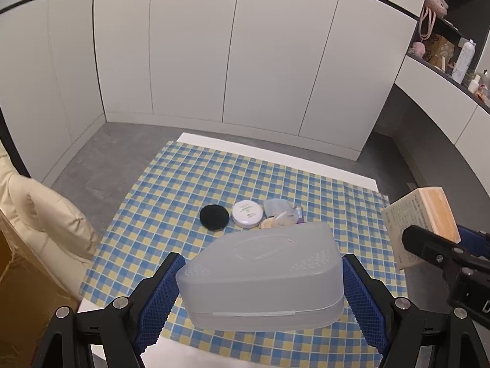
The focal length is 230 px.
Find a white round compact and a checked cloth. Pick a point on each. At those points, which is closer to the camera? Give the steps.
White round compact: pixel (247, 213), depth ~ 40.8 cm
Checked cloth: pixel (196, 184), depth ~ 45.4 cm
Compare the depths: 40.8 < 45.4
Answer: white round compact
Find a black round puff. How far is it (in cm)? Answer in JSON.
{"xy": [215, 217], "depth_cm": 39.8}
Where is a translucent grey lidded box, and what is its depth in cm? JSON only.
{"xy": [262, 276], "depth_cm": 9.2}
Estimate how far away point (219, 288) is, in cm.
9.4
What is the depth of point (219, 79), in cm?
109.9
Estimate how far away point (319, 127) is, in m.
1.278
